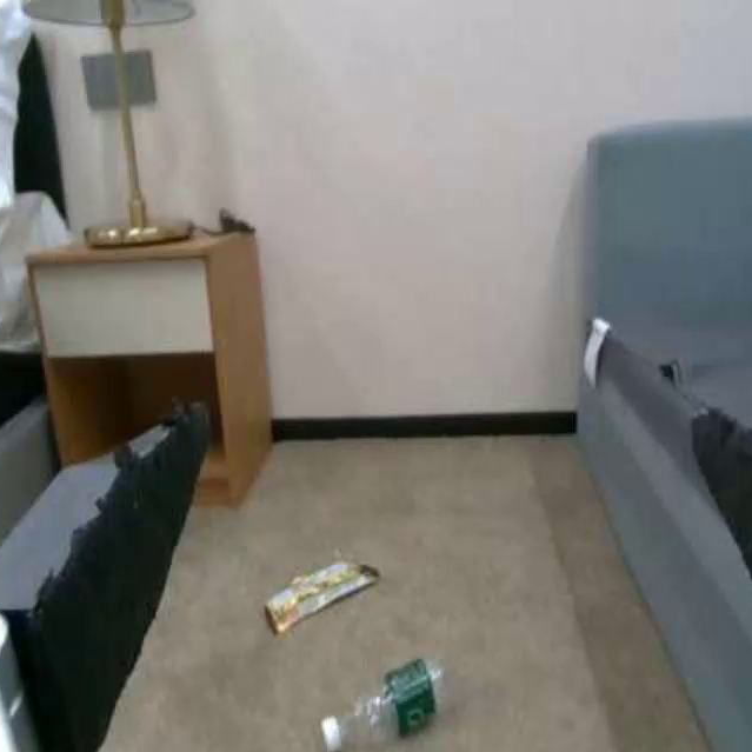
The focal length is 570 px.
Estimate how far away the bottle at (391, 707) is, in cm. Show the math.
Physical size ~ 16.2 cm
Edge pixels: (324, 739), (441, 684)
Size in the image = sqrt((441 - 324)**2 + (739 - 684)**2) = 129 px
Distance = focal length * physical size / size in the image = 570 * 16.2 / 129 = 71.6 cm
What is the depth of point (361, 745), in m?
0.75
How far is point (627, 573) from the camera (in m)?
1.02
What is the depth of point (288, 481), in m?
1.39
